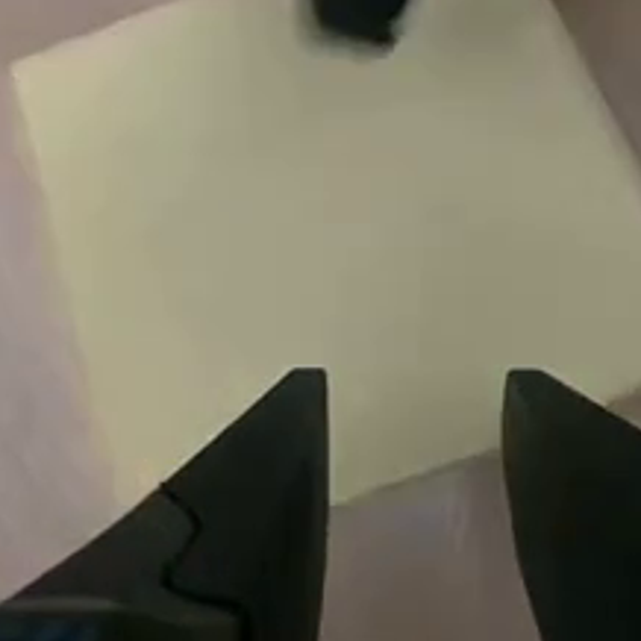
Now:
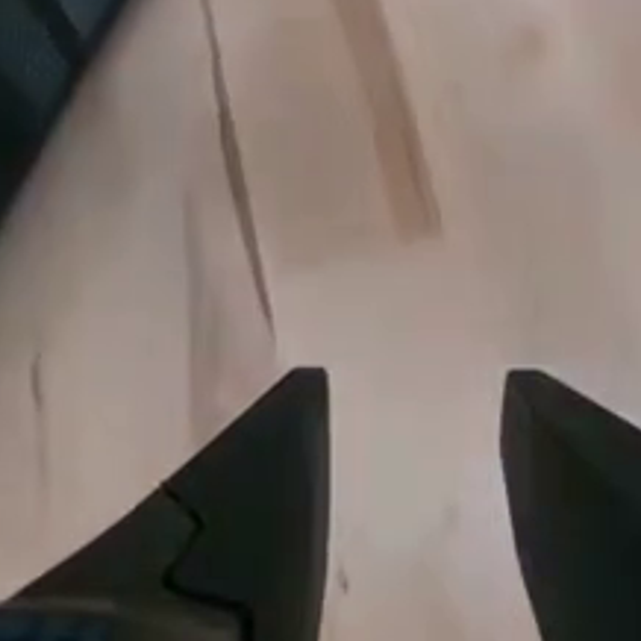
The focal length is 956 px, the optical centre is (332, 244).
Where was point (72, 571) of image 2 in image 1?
on the gripper
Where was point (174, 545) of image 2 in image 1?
on the gripper
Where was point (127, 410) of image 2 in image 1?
out of view
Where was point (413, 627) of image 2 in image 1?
out of view
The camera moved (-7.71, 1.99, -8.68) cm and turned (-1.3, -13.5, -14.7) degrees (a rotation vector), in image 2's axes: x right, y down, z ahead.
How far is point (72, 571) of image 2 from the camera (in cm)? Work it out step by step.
Match in image 1: it moves with the camera, so can't triangulate
Depth by eye ≈ 6.2 cm
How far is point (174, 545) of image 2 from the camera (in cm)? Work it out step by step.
Match in image 1: it moves with the camera, so can't triangulate
Depth by eye ≈ 6.5 cm
